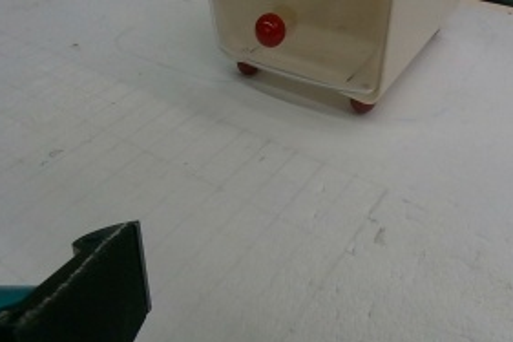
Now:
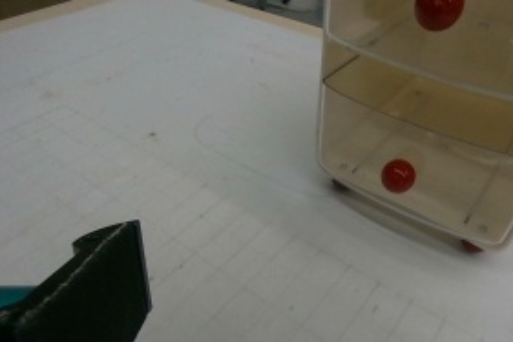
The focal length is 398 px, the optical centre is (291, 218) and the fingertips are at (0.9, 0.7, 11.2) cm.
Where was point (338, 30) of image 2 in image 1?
out of view
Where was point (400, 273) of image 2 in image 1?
[291, 132]
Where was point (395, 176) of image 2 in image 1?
[265, 28]
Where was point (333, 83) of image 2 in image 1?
out of view
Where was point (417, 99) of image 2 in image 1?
out of view
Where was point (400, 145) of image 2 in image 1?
[273, 5]
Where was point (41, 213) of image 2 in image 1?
out of view
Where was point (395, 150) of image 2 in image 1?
[267, 8]
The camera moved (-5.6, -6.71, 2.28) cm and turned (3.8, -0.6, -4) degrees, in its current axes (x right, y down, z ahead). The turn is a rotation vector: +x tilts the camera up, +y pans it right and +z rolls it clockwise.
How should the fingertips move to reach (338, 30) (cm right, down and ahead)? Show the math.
In image 1: out of view, so can't triangulate
Depth ≈ 20.1 cm
Right of the camera = (x - centre x) × depth / focal length = (338 - 291) × 20.1 / 398 = 2.4 cm
Down from the camera = (y - centre y) × depth / focal length = (30 - 218) × 20.1 / 398 = -9.5 cm
Offset = (right, down, depth) - fingertips = (2.4, -9.5, 20.1) - (0.9, 0.7, 11.2) = (1.5, -10.2, 8.9) cm
Between the fingers? no
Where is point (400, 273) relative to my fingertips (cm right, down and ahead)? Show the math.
In image 1: (291, 132)
Lens distortion: small
Without the rotation = (291, 132) rotated by (-3.8, 0.6, 4) degrees = (300, 160)
Disparity in y = 160 - 273 = -113 px
Pixels from centre = 160 - 218 = -58 px
Depth = (focal length × move down - pixels from centre × move ahead) / disparity = (398 × (-6.71) - (-58) × 2.28) / (-113) = (-2670.58 - (-132.24)) / (-113) = -2538.34 / (-113) = 22.5 cm
Right of the camera = (x - centre x) × depth / focal length = (400 - 291) × 22.5 / 398 = 6.2 cm
Down from the camera = (y - centre y) × depth / focal length = (273 - 218) × 22.5 / 398 = 3.1 cm
Offset = (right, down, depth) - fingertips = (6.2, 3.1, 22.5) - (0.9, 0.7, 11.2) = (5.3, 2.4, 11.3) cm
Between the fingers? no
